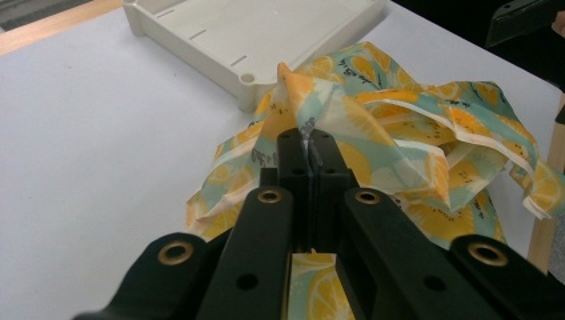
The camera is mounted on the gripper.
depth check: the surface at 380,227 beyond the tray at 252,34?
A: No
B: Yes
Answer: A: No
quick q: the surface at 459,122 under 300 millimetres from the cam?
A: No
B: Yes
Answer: B: Yes
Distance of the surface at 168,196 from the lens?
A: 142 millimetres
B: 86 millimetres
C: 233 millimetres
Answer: C: 233 millimetres
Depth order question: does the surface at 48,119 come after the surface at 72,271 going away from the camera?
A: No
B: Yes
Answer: B: Yes
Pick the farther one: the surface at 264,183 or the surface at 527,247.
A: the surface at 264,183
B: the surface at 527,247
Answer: B: the surface at 527,247
